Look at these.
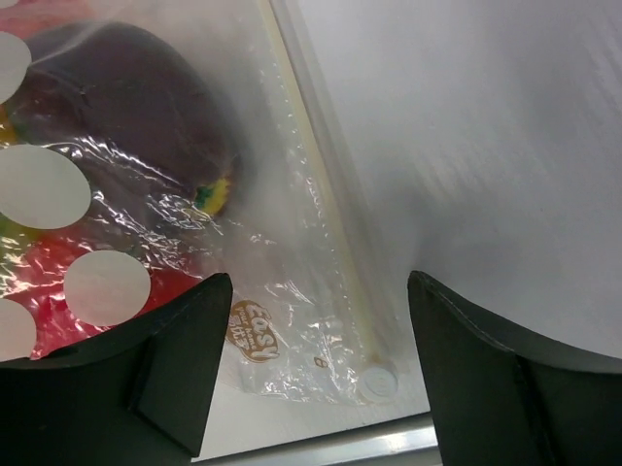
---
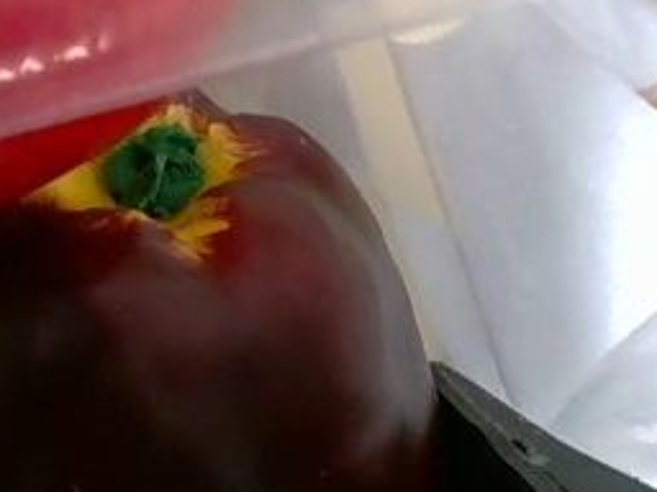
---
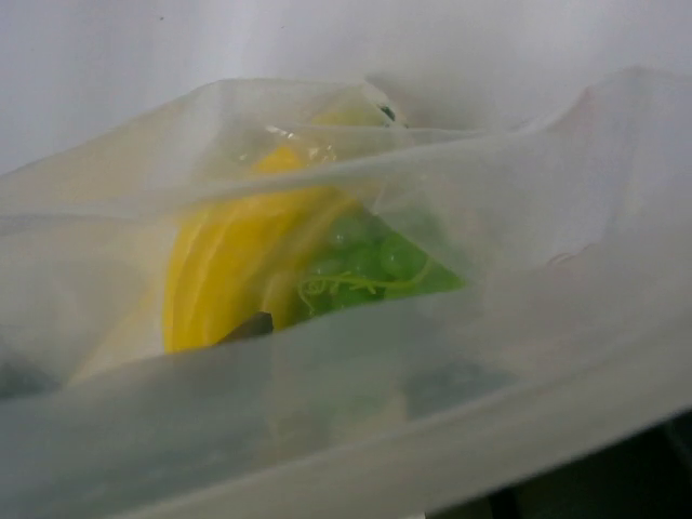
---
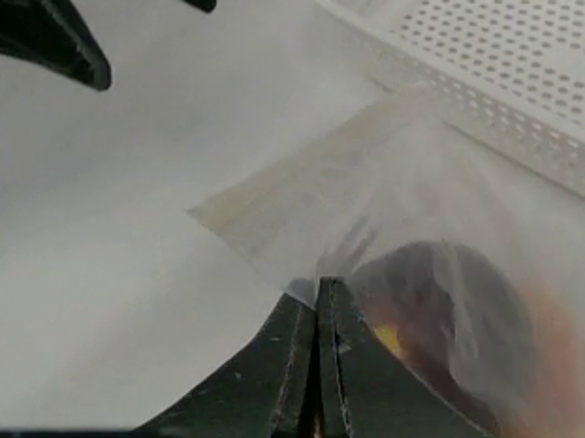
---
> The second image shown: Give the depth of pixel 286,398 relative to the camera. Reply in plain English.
About 0.100 meters from the camera.
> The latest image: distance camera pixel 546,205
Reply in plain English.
The depth is 0.452 meters.
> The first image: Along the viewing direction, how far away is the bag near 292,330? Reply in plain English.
Roughly 0.180 meters from the viewpoint.
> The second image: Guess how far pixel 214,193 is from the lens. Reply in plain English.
About 0.107 meters.
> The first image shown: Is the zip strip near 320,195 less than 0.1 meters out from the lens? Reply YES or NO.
NO
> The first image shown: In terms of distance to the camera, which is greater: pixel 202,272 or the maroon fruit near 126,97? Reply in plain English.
It's pixel 202,272.
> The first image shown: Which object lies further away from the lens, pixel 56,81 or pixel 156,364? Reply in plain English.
Probably pixel 56,81.
